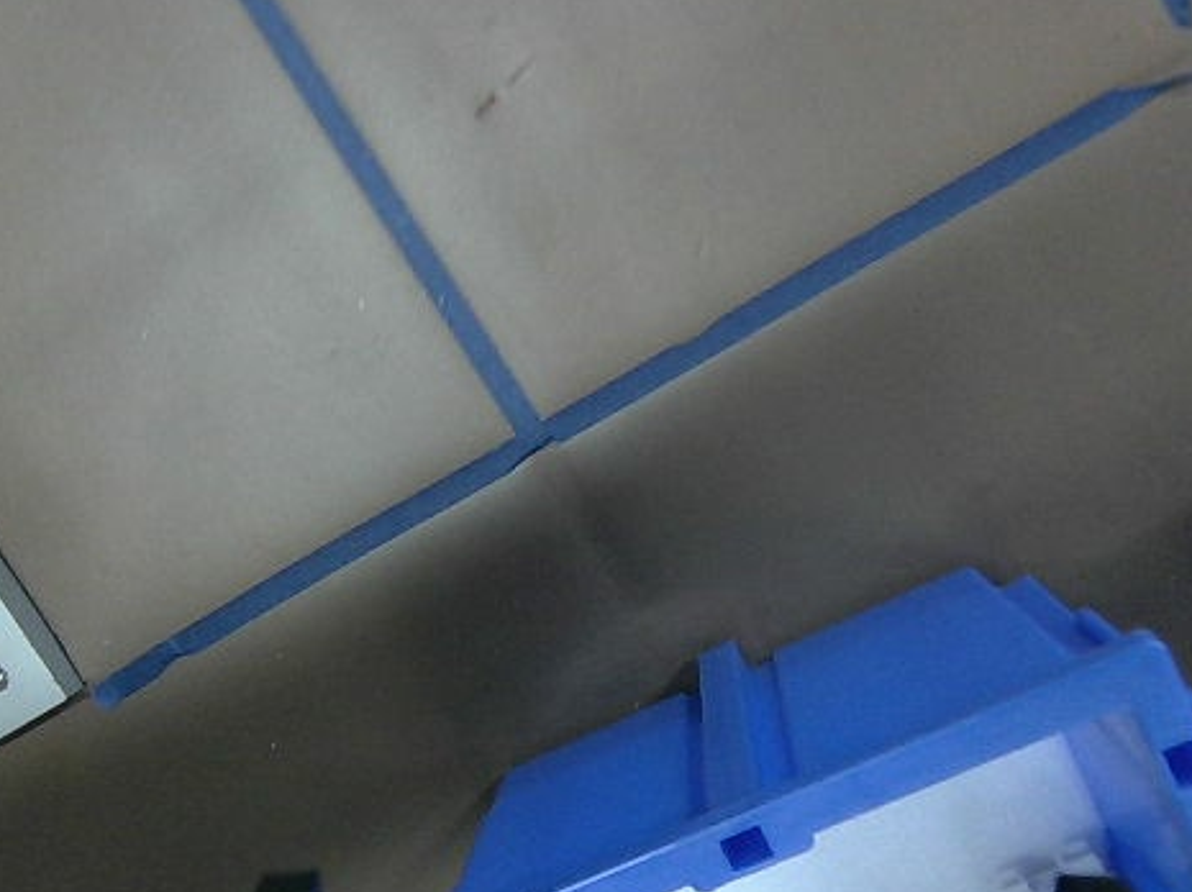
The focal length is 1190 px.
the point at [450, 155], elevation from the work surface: 0 centimetres.
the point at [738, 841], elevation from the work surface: 14 centimetres.
